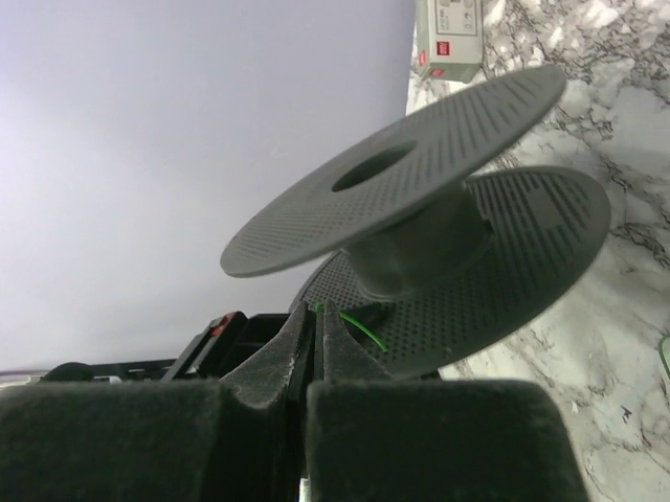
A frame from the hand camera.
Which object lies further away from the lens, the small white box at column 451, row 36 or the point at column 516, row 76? The small white box at column 451, row 36
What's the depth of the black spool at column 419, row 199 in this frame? 13.5 cm
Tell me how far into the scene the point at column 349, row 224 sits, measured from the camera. 15.3 cm
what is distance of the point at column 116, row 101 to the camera 63.2 cm
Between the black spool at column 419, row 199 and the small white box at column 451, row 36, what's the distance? 32.3 cm
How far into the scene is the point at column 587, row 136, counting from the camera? 26.1 cm
